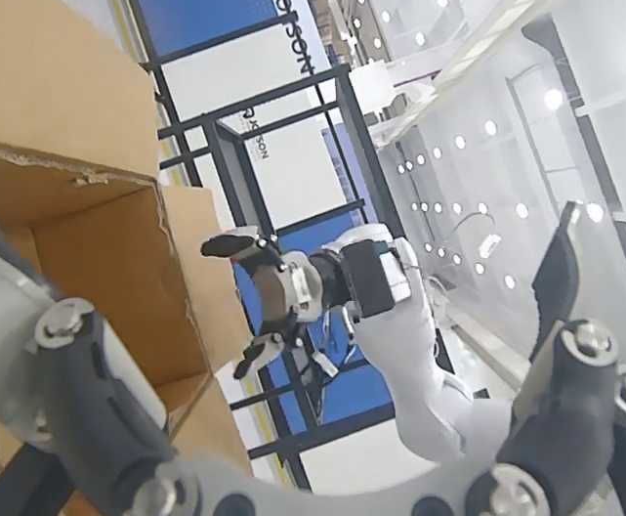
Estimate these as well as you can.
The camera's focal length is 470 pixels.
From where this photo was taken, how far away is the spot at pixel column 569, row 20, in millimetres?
4272 mm.
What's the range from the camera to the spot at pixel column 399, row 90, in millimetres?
6088 mm.
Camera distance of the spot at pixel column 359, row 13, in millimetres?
5768 mm.
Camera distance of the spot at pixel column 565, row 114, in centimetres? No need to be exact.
473 cm.
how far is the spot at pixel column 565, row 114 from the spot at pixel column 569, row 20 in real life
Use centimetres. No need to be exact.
98 cm.
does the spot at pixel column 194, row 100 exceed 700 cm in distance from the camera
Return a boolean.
False
